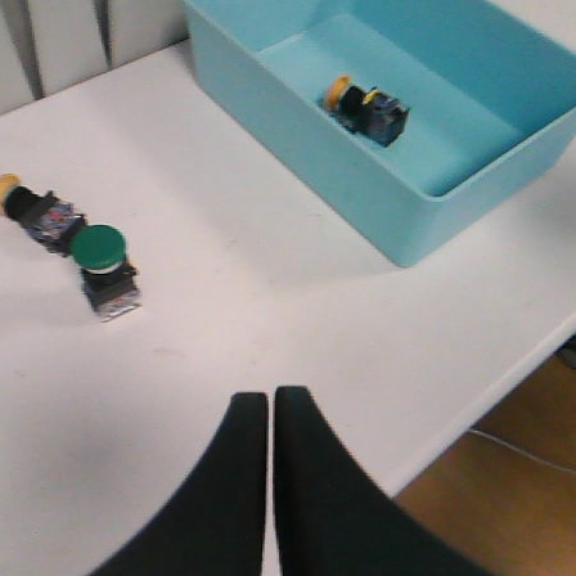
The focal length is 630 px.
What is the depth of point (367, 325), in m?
0.503
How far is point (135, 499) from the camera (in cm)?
42.2
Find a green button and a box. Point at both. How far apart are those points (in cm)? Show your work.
Green button: pixel (99, 246), depth ≈ 44.0 cm
Box: pixel (499, 98), depth ≈ 64.6 cm
Gap in the image plane ≈ 38.1 cm
Depth gap = 64.6 - 44.0 = 20.6 cm
Total distance = sqrt(gap in the image plane^2 + depth gap^2) = sqrt(38.1^2 + 20.6^2) = 43.3 cm
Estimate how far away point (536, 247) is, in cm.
55.8
